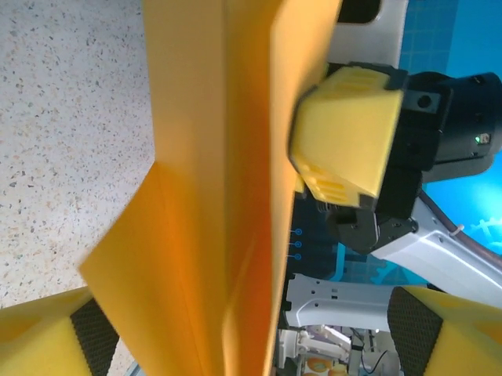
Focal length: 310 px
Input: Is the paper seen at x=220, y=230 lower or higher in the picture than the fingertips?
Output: Higher.
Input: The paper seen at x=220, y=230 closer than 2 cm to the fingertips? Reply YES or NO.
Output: NO.
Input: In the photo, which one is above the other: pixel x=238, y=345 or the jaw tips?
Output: The jaw tips.
